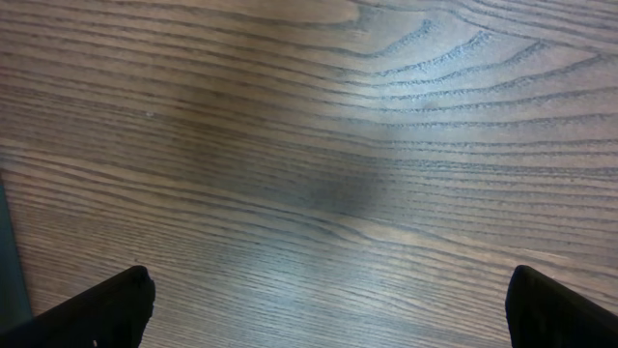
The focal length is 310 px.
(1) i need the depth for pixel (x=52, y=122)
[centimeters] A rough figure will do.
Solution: I'd estimate 20 centimeters.
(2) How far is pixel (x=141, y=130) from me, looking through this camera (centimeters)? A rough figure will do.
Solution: Roughly 20 centimeters.
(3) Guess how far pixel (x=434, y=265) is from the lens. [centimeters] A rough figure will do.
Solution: 21 centimeters, roughly.
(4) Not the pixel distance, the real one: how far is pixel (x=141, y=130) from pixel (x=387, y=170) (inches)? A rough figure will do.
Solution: They're about 6 inches apart.
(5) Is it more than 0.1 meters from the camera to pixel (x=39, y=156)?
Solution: Yep
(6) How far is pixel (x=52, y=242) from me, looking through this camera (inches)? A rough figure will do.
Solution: Maybe 9 inches.
